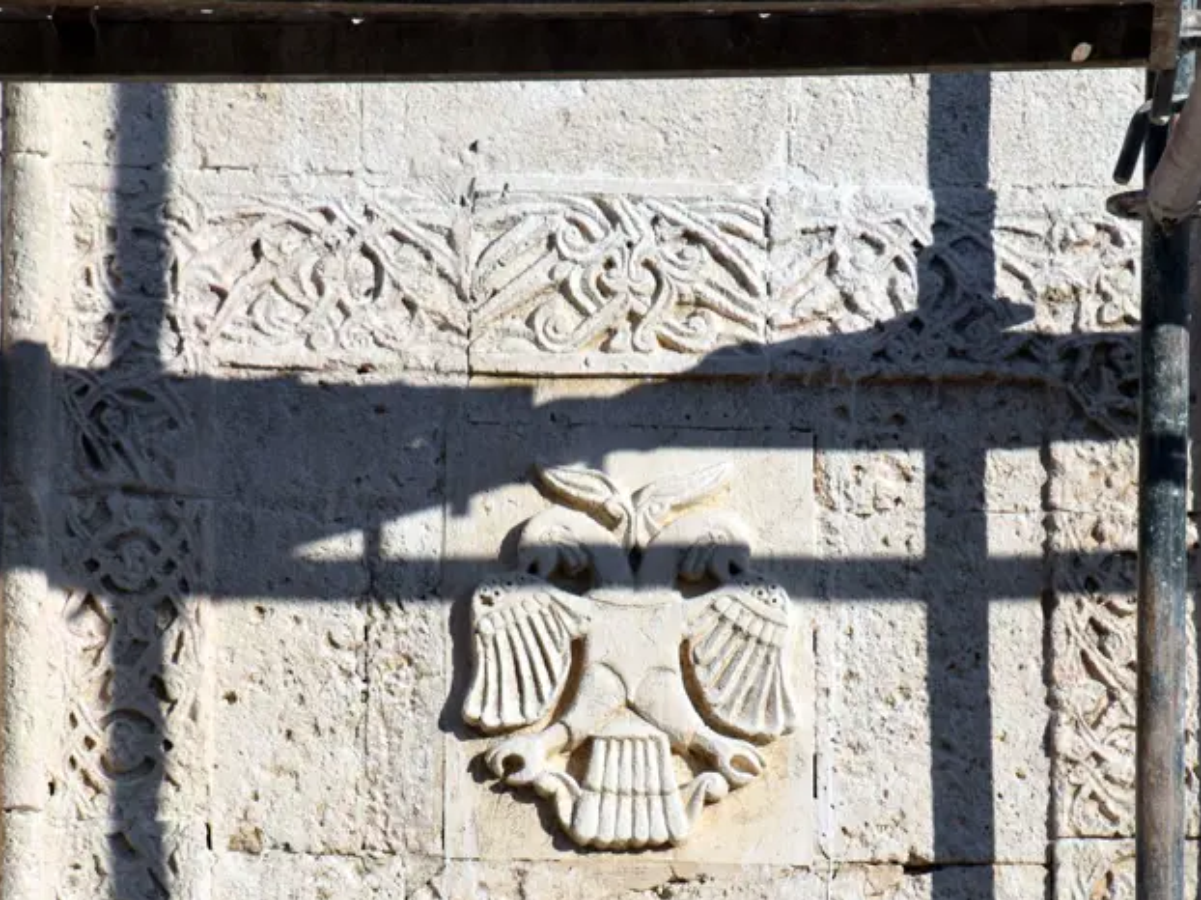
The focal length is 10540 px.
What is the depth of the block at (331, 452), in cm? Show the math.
Opposite edges: (217, 440), (444, 450)
True size ~ 23.6 cm
Size in pixels = sqrt((444 - 217)**2 + (450 - 440)**2) = 227 px
Distance = focal length * true size / size in pixels = 10540 * 23.6 / 227 = 1095.8 cm
